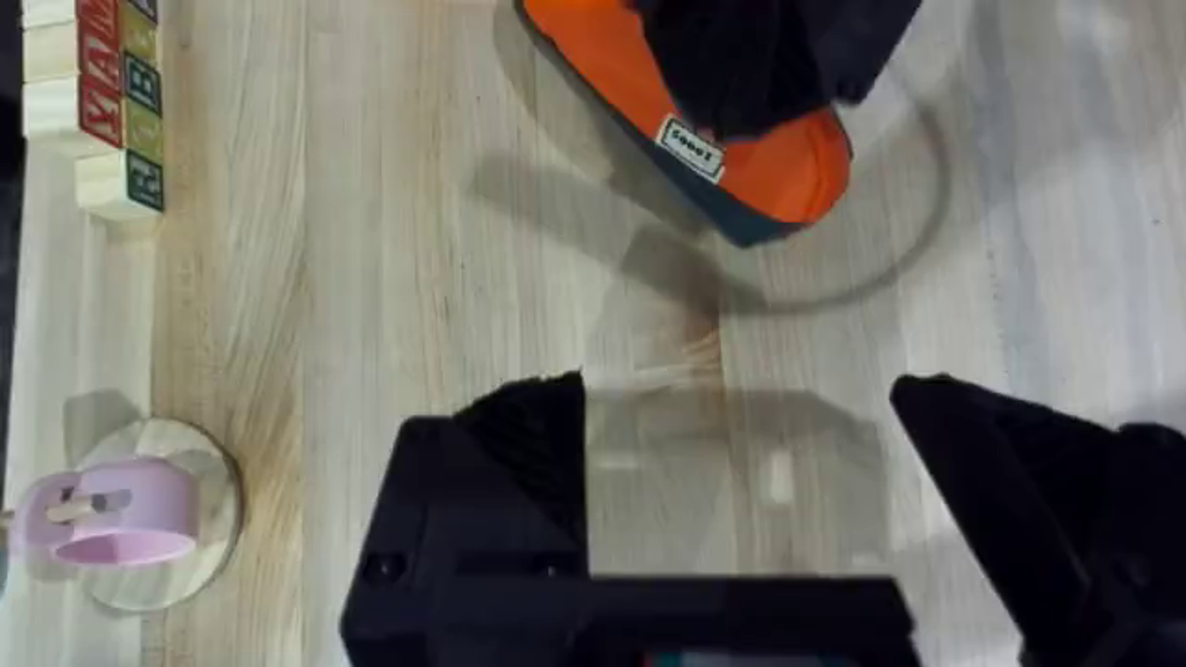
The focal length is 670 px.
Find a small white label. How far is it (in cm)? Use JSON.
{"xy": [686, 145], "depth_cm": 32.3}
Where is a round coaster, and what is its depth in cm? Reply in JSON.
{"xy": [130, 590], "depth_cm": 35.9}
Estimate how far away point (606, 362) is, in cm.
35.7
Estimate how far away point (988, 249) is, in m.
0.34
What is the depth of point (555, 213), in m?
0.37
